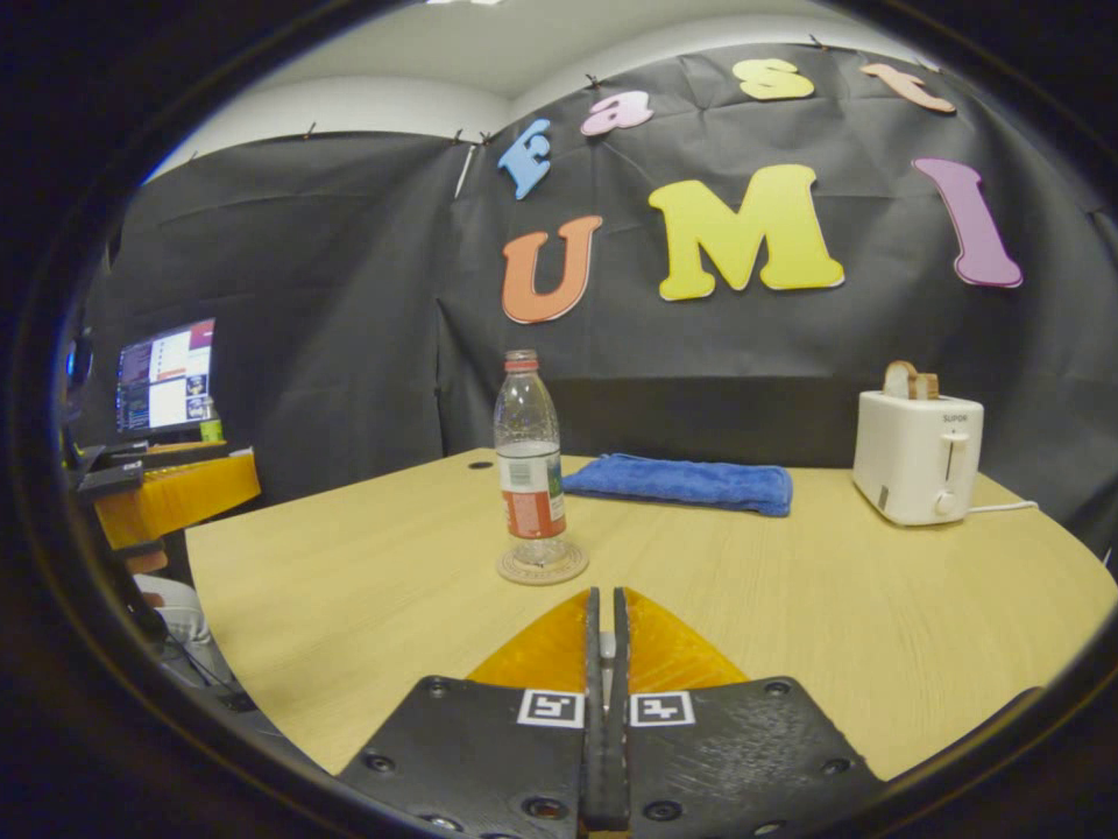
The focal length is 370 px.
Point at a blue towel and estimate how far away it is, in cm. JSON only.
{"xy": [622, 476], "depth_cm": 56.8}
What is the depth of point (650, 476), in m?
0.561
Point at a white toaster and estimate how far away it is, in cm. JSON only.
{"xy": [917, 456], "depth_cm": 31.3}
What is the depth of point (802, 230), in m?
0.522
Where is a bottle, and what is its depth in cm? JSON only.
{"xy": [529, 450], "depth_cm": 31.4}
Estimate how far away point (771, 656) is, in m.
0.184
